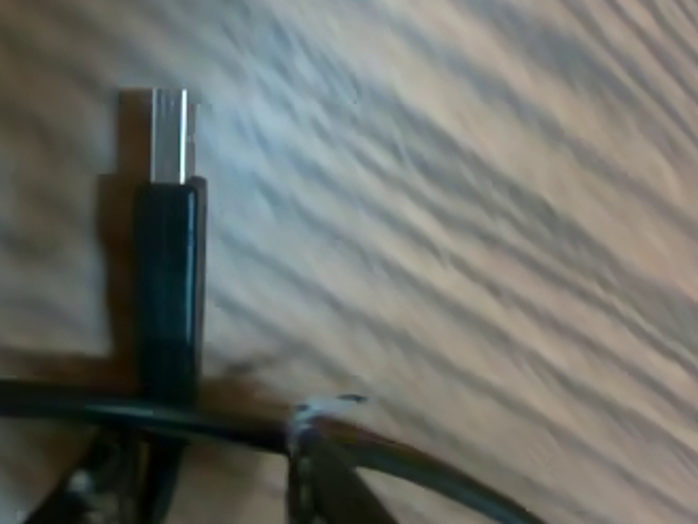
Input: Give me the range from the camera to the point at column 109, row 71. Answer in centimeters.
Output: 9.2 centimeters.
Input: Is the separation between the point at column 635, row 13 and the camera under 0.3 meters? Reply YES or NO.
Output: YES.
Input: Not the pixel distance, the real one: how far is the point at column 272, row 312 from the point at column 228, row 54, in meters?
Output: 0.040 meters.
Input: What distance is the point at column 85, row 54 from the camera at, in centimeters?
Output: 9.0 centimeters.
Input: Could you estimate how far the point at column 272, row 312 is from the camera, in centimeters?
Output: 10.8 centimeters.
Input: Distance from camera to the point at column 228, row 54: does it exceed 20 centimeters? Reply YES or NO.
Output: NO.
